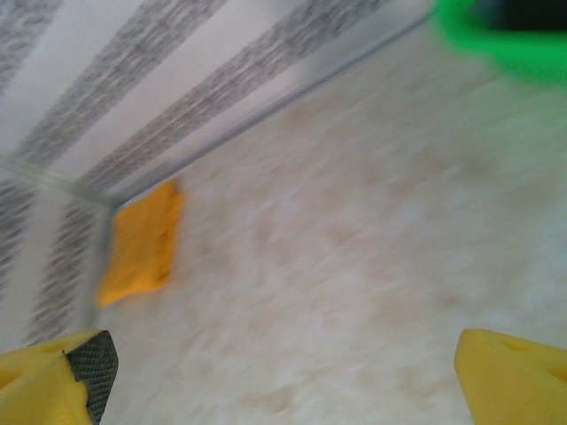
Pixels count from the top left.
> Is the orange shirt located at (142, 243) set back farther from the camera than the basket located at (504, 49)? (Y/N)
Y
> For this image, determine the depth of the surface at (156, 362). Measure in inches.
approximately 22 inches
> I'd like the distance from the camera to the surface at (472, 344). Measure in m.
approximately 0.09 meters
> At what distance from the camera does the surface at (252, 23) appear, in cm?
approximately 48 centimeters
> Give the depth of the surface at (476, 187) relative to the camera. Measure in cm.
approximately 33 centimeters
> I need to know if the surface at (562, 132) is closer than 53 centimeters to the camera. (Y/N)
Y
